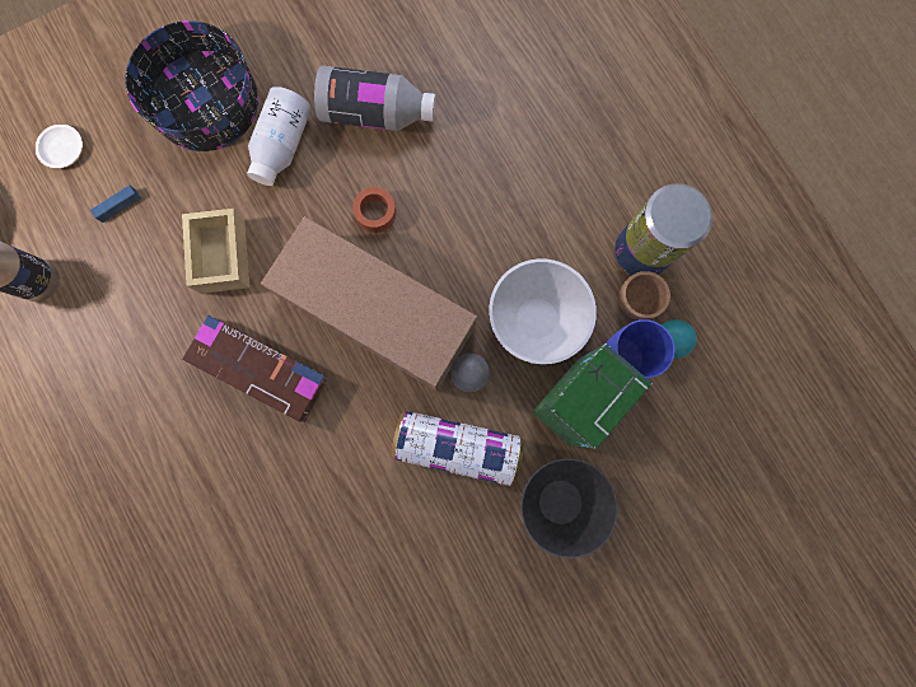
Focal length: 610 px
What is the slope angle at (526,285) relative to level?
44°
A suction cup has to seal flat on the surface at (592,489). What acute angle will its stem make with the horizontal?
33°
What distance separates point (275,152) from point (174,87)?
7 inches
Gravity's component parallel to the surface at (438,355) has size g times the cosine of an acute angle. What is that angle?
90°
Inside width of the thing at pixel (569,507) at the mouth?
4 inches
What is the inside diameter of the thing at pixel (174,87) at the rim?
5 inches
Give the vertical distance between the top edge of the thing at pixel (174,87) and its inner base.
2 inches
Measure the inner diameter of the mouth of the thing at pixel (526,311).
4 inches
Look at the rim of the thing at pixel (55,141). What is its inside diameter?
2 inches
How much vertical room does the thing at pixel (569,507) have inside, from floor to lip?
2 inches
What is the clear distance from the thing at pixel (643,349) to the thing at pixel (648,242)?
3 inches
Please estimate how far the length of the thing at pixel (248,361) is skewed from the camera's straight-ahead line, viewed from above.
65°
